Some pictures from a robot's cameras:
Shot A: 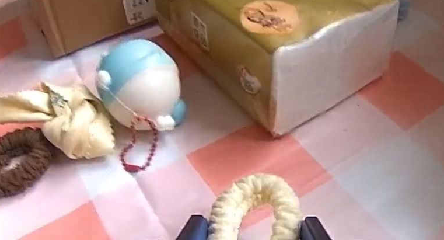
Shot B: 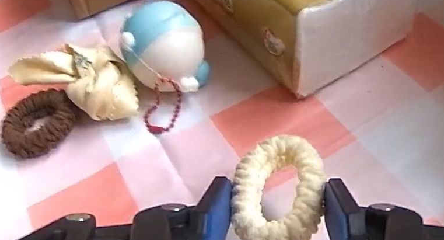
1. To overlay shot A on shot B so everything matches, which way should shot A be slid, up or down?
up
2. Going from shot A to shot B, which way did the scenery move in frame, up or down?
up
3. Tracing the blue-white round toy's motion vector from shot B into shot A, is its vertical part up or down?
down
